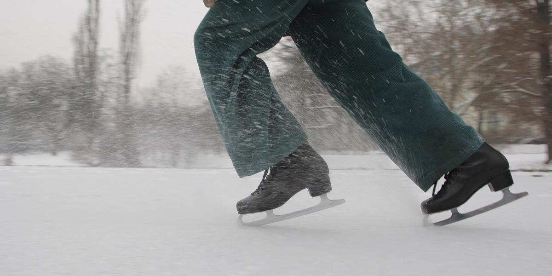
narrower than 5 cm, the black leather skate boot located at x=289, y=181? Return a boolean. false
Report the point-to-point distance between the black leather skate boot located at x=289, y=181 and the skate blade holder located at x=290, y=215. Use cm. 9 cm
Measure the black leather skate boot located at x=289, y=181 for me, longest side. Use cm. 27 cm
